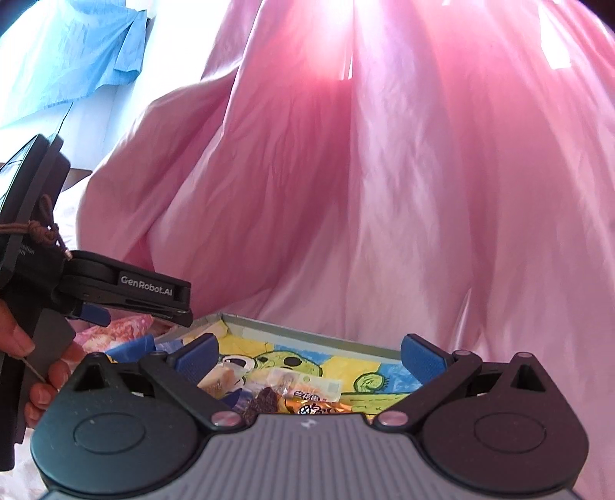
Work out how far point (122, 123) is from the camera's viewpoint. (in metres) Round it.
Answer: about 1.01m
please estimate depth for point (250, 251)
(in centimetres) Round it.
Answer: about 51cm
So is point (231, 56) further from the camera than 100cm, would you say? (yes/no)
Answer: no
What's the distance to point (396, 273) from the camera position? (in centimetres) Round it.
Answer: about 35cm
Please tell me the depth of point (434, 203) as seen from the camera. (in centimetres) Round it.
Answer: about 31cm
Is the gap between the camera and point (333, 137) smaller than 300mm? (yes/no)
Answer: no
